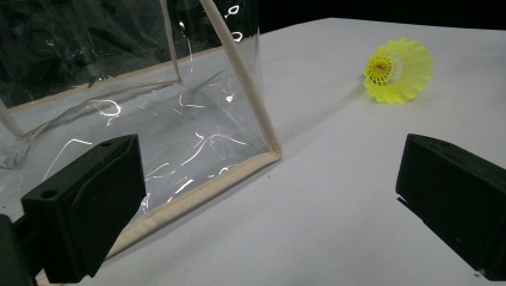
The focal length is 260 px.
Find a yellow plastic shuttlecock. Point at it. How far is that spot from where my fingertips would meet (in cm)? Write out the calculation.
Where the fingertips would meet: at (276, 147), depth ≈ 11.2 cm
Yellow plastic shuttlecock: at (397, 72), depth ≈ 27.5 cm
Ahead = object depth - fingertip depth = 27.5 - 11.2 = 16.3 cm
Right of the fingertips ≈ 14.5 cm
Down from the fingertips ≈ -7.8 cm
Distance = √(ahead² + right² + down²) = √(16.3² + 14.5² + (-7.8)²) = 23.2 cm
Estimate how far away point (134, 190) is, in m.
0.084
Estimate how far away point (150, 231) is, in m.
0.161
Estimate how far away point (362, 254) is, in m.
0.139
